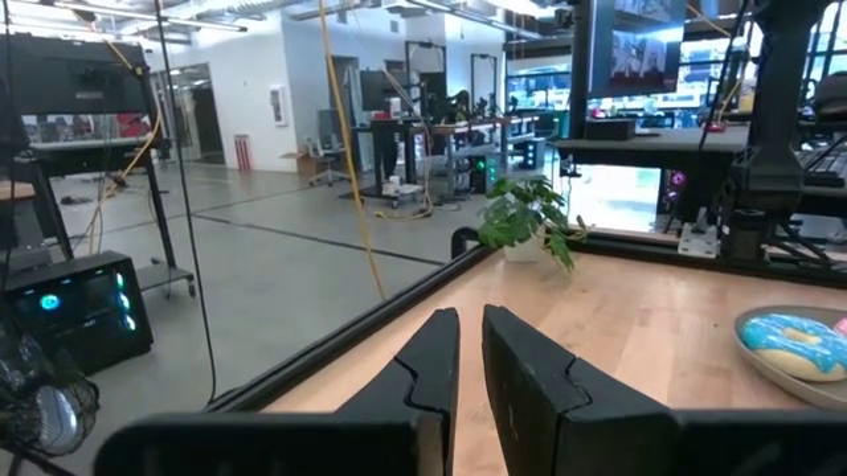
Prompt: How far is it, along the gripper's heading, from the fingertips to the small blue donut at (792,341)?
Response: about 238mm

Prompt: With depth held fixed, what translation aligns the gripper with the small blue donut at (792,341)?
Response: 322mm to the right, 162mm down

